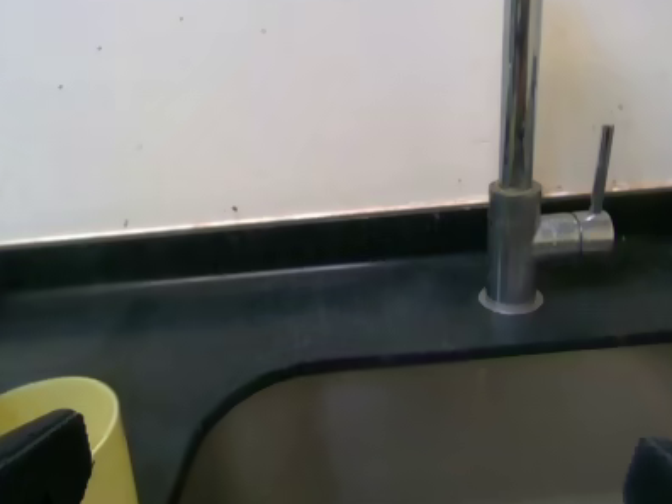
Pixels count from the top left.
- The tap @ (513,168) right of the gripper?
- yep
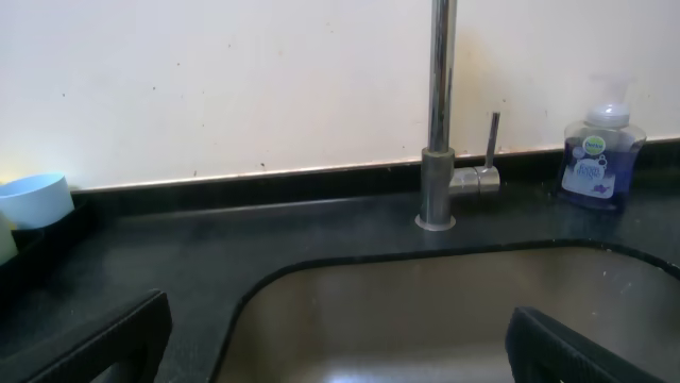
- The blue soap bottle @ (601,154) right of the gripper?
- yep
